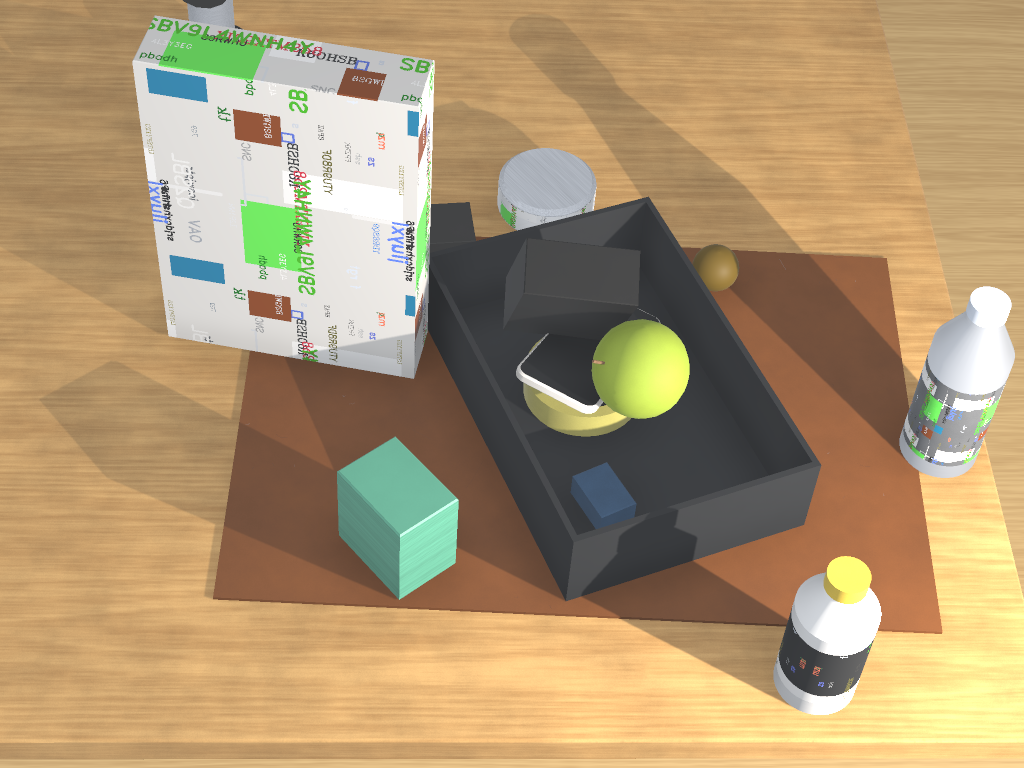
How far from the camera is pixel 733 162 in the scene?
170.2cm

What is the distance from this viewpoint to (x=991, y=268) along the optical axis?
2.539 meters

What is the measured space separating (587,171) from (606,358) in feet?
0.931

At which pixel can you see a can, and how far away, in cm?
[544,187], 161.7 cm

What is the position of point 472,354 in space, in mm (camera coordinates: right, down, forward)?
(-30, -23, 1440)

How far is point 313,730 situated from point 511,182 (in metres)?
0.539

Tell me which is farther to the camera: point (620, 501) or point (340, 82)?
point (620, 501)

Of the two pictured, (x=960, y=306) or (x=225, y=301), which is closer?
(x=225, y=301)

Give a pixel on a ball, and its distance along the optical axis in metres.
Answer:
[716,266], 1.562 metres

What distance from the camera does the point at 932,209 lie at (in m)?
2.607

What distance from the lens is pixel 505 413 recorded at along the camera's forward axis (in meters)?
1.398

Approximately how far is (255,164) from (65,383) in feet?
0.879

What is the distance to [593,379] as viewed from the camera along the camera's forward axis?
4.669 feet

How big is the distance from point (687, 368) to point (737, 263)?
0.196m

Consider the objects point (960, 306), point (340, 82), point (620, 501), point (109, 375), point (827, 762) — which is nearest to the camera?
point (340, 82)

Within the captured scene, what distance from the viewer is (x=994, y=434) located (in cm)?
234.9

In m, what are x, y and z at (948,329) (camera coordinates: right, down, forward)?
(0.325, -0.041, 1.393)

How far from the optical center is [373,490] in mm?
1336

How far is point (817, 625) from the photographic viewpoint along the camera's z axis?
4.146ft
